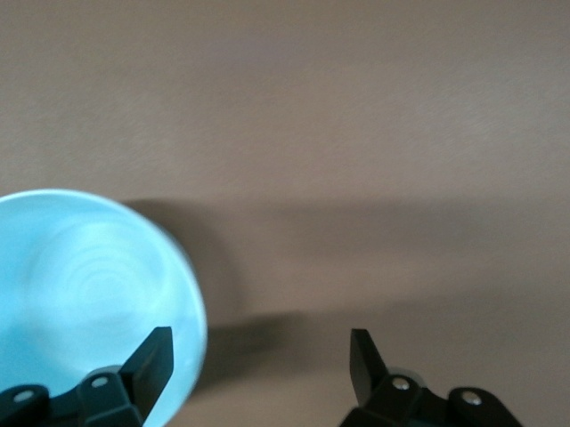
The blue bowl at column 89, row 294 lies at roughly 18.7 cm from the camera.
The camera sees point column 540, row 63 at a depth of 19.0 cm.
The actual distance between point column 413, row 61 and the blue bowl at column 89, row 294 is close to 21.8 cm.
